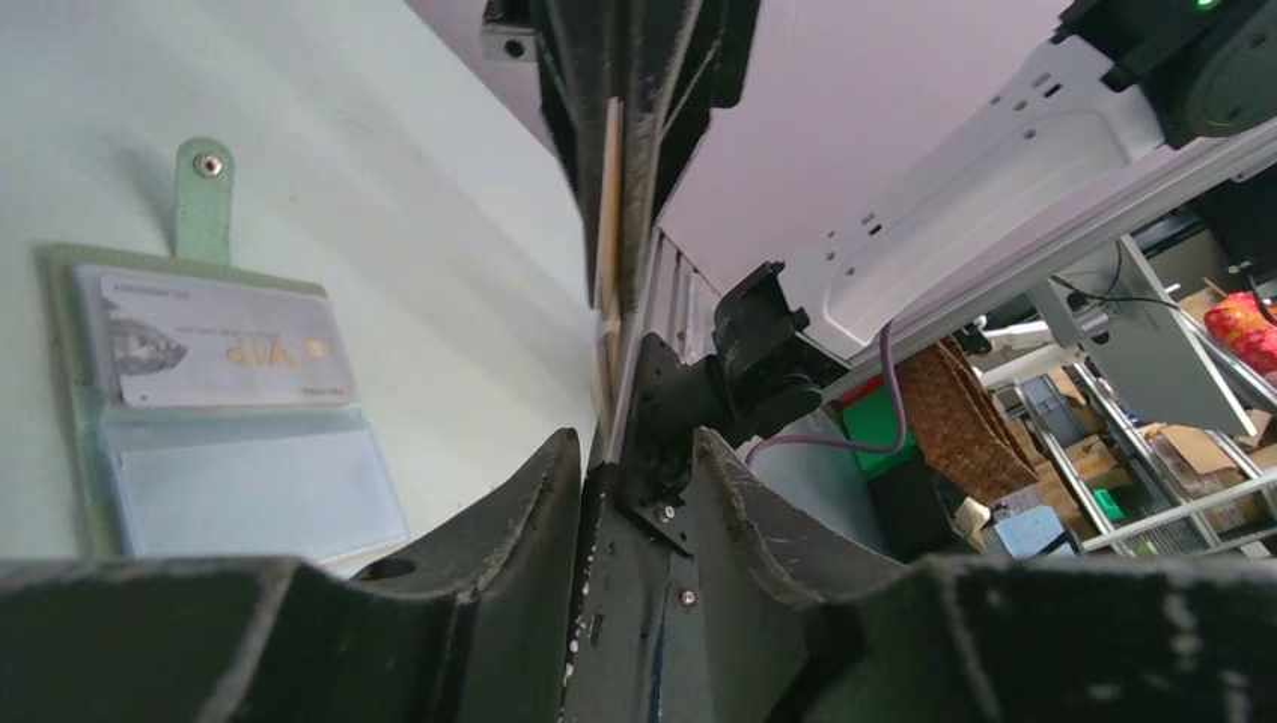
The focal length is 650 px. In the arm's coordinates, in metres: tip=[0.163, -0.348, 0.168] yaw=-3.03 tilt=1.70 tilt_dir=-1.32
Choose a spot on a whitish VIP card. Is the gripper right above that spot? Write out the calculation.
Whitish VIP card: pixel (219, 345)
Going straight down, the gripper lands at: (295, 668)
Error right in the image ~ -0.080 m
Error up in the image ~ 0.094 m
Image right, in the arm's axes = (cos(yaw), sin(yaw)) = (cos(-3.03), sin(-3.03)) = (-0.994, -0.111)
Image up, in the arm's axes = (-sin(yaw), cos(yaw)) = (0.111, -0.994)
Move = error right * image right + error up * image up = -0.080 * (-0.994, -0.111) + 0.094 * (0.111, -0.994) = (0.090, -0.085) m
New position = tip + move = (0.163, -0.348) + (0.090, -0.085) = (0.253, -0.433) m
Length of the move = sqrt(0.090**2 + (-0.085)**2) = 0.124 m
Lined up (within 0.02 m)? 0.124 >= 0.02, so no
